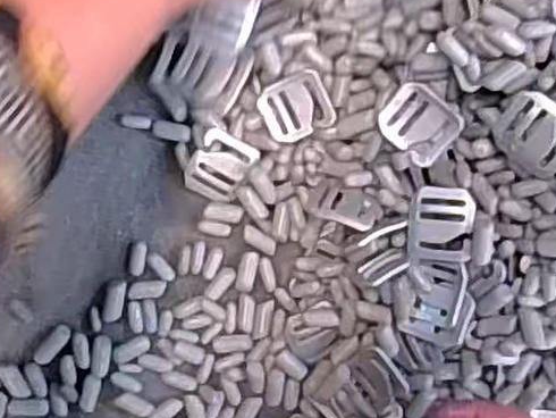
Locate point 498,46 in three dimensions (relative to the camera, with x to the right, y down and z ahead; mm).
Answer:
(97, -71, 356)

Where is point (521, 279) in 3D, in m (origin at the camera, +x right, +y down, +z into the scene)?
(0.115, 0.034, 0.381)

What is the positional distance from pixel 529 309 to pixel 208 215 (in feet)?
0.549

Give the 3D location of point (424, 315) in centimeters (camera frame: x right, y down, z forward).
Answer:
(7.2, 5.2, 39.6)

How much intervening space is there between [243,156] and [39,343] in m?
0.140

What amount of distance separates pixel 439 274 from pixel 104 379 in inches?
6.98

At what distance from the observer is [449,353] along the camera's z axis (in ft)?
1.335

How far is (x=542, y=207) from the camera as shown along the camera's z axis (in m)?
0.375

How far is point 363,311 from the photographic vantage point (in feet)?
1.333

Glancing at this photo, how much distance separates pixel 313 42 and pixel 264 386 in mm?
177

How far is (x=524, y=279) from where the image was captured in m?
0.377

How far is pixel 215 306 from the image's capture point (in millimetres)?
424

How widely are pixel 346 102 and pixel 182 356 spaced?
0.500 feet

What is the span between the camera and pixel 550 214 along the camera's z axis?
14.77 inches

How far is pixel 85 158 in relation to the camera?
1.353ft

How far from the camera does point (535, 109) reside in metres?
0.356

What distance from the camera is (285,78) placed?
15.95 inches
